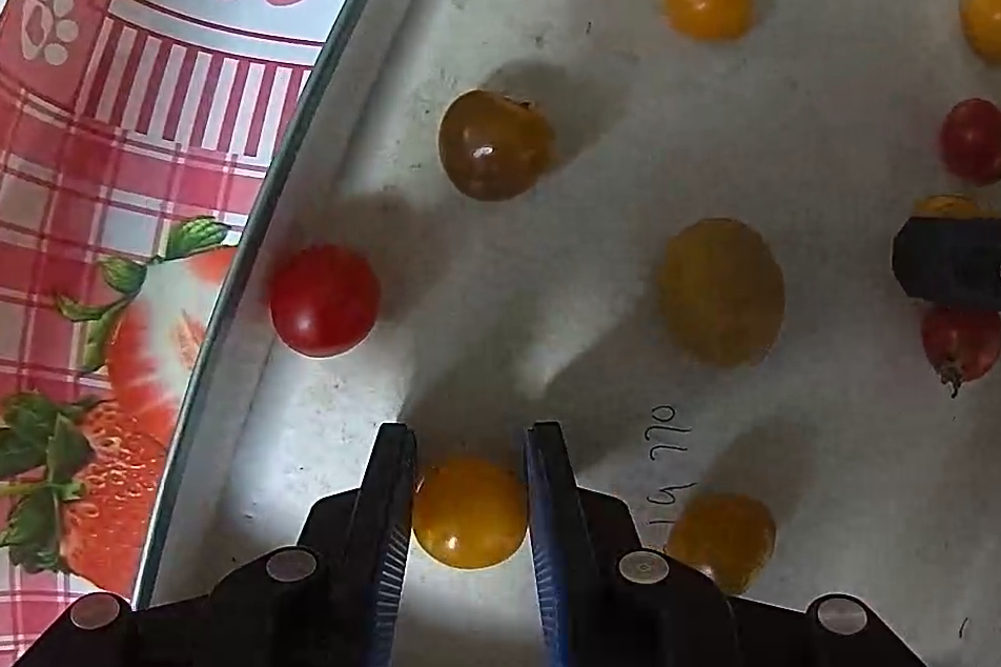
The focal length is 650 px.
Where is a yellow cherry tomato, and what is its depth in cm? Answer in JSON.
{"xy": [469, 504], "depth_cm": 11.6}
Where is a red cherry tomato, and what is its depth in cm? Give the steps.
Position in the image: (323, 295)
Opposite edges: (324, 244), (324, 357)
Size in the image = 357 - 244 = 113 px
True size: about 2.1 cm
Depth = focal length * true size / size in the image = 650 * 2.1 / 113 = 12.1 cm
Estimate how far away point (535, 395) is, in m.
0.132
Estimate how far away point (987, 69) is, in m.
0.153
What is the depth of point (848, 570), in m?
0.128
